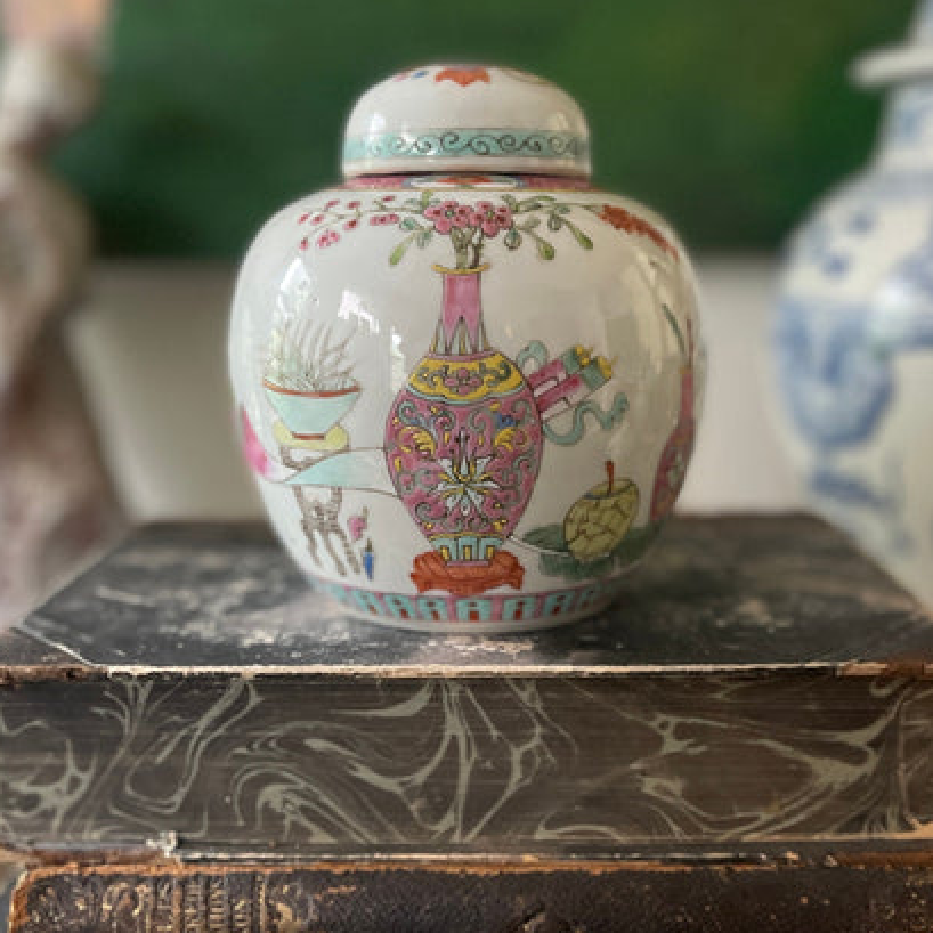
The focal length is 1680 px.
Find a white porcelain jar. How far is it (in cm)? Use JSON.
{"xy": [468, 361], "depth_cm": 36.1}
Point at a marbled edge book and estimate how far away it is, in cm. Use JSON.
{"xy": [475, 721], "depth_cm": 36.7}
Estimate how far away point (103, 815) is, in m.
0.373
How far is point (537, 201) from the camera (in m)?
0.373
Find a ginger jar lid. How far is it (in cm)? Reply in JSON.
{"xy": [466, 124], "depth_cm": 37.7}
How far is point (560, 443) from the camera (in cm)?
36.7
